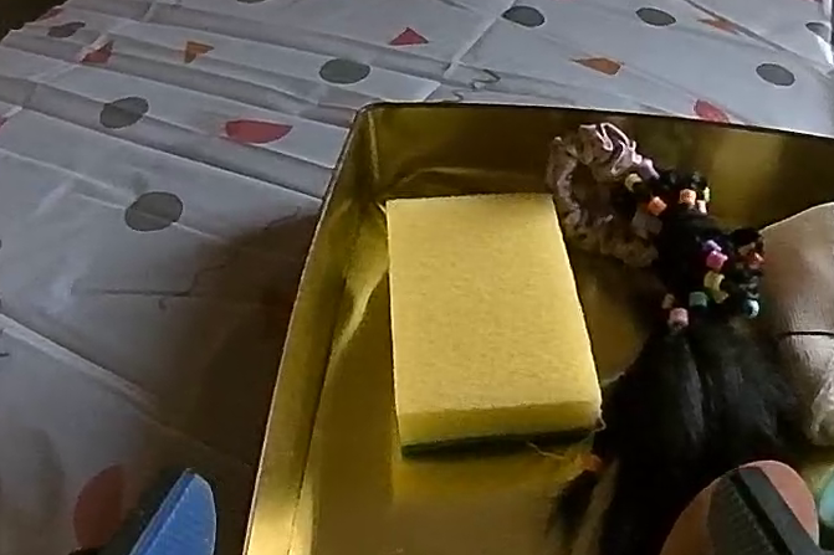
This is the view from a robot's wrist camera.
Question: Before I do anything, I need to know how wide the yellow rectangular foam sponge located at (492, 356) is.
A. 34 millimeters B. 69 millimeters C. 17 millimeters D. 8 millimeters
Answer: B

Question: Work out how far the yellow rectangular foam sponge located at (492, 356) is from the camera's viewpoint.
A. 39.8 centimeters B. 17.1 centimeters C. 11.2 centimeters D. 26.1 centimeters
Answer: D

